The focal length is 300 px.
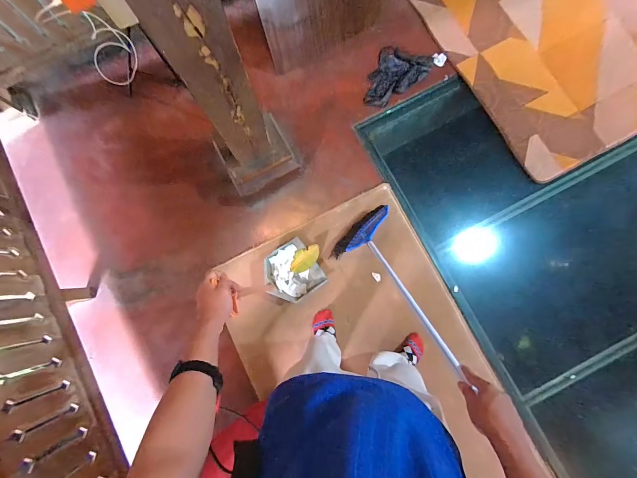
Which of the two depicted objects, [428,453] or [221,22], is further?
[221,22]

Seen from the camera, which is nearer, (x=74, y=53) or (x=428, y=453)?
(x=428, y=453)

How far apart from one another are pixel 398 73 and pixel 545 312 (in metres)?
1.319

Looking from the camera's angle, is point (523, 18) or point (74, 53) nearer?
point (74, 53)

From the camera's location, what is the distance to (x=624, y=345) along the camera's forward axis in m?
1.291

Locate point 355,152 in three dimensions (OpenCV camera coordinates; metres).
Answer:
(0.174, -0.412, 1.432)

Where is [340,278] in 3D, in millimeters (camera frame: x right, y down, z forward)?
(96, 180, 1345)

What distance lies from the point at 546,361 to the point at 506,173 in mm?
887

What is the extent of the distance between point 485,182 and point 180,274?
1511 mm

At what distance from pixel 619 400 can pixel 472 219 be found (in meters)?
1.083

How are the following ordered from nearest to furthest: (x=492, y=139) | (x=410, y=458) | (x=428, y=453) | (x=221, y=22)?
1. (x=410, y=458)
2. (x=428, y=453)
3. (x=221, y=22)
4. (x=492, y=139)

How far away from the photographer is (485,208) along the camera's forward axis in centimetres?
143.3

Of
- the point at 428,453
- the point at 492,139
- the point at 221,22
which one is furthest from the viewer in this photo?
the point at 492,139

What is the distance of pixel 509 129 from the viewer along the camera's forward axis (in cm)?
144.5

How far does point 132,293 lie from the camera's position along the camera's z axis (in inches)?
52.85

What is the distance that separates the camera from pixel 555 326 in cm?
137.2

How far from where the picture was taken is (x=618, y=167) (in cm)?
152.3

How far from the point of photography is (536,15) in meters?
1.572

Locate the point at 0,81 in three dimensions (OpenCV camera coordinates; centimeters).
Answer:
(-134.3, -66.5, 124.8)

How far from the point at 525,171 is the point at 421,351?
1.012 meters

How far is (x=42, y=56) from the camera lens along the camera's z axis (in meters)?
1.278

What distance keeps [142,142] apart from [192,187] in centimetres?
32.6

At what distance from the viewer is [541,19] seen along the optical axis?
1580 millimetres
